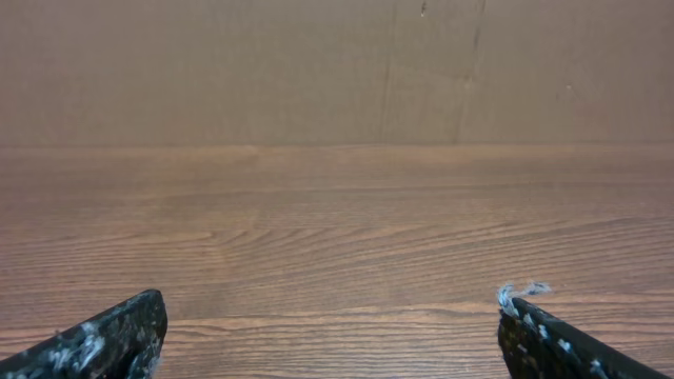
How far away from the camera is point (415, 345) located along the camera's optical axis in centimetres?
27.4

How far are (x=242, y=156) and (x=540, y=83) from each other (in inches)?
21.32

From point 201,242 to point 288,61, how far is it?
327 millimetres

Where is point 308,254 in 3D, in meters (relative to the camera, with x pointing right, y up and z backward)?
(-0.032, -0.068, -0.366)

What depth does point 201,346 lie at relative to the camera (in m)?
0.268

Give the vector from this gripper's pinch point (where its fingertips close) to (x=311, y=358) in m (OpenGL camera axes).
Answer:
(-0.020, -0.096, -0.167)

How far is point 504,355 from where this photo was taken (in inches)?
3.64

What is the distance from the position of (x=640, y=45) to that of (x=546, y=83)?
0.168 meters

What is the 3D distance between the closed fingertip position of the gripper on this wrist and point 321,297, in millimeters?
230

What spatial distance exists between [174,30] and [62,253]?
0.351 meters

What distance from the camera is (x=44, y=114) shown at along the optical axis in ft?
1.824

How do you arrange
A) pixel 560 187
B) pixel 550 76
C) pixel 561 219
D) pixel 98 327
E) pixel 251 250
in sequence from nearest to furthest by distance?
pixel 98 327
pixel 251 250
pixel 561 219
pixel 560 187
pixel 550 76

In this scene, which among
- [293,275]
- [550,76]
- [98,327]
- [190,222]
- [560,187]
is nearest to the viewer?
[98,327]

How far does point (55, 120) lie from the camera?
562 mm

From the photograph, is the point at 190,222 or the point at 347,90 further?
the point at 347,90

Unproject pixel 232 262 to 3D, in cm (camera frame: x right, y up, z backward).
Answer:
(-10.8, -7.4, -35.1)

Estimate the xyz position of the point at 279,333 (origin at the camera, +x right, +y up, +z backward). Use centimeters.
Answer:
(-4.8, -11.8, -28.1)

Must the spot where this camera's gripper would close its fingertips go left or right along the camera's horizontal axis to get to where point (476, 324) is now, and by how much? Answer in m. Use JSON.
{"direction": "right", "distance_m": 0.121}

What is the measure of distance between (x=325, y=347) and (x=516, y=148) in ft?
1.755

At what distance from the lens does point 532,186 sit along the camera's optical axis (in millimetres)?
508

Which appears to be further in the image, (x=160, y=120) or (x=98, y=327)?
(x=160, y=120)

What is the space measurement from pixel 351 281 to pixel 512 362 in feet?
0.826

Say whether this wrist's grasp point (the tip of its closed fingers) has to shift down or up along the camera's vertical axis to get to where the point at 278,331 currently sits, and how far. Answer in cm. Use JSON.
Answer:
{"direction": "down", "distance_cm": 8.3}

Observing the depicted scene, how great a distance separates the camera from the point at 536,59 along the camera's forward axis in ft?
1.928

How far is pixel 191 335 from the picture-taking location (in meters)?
0.276

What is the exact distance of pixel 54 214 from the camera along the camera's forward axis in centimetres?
41.4

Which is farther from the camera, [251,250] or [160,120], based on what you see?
[160,120]
